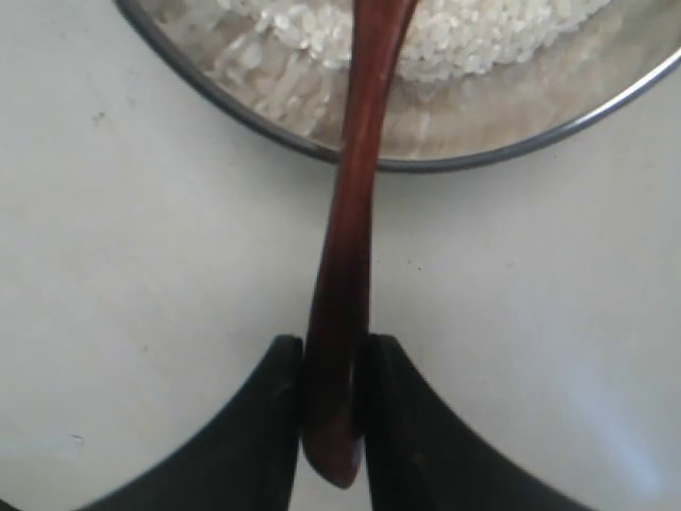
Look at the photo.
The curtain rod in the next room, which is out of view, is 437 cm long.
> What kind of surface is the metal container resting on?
It is resting on a plain, pale surface with a few small marks.
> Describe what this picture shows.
Dark gripper fingers hold a reddish-brown utensil that reaches over a shiny metal container of white rice on a pale surface.
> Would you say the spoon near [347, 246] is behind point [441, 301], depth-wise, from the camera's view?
no
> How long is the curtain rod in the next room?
The curtain rod in the next room is 437 cm long.
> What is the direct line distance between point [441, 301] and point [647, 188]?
10.3 cm
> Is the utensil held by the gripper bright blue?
No, it's dark reddish brown.
